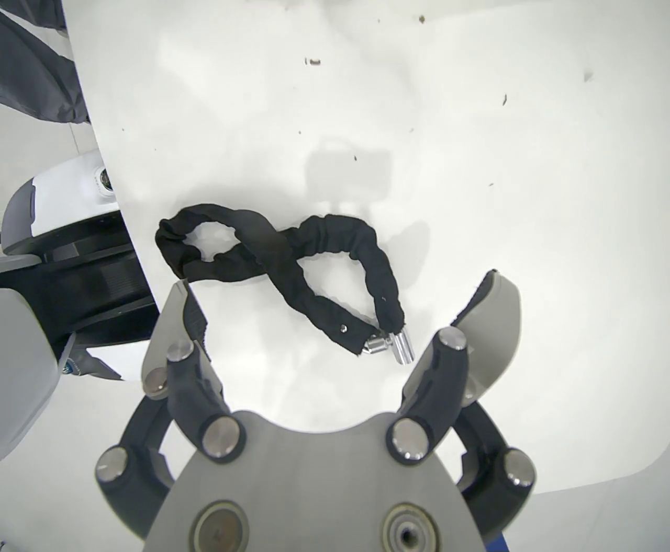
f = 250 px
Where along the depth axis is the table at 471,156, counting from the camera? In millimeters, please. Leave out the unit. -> 191
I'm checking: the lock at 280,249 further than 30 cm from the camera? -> no
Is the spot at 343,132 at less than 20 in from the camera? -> yes
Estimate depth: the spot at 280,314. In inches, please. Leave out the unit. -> 10.1
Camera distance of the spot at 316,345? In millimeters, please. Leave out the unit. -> 263
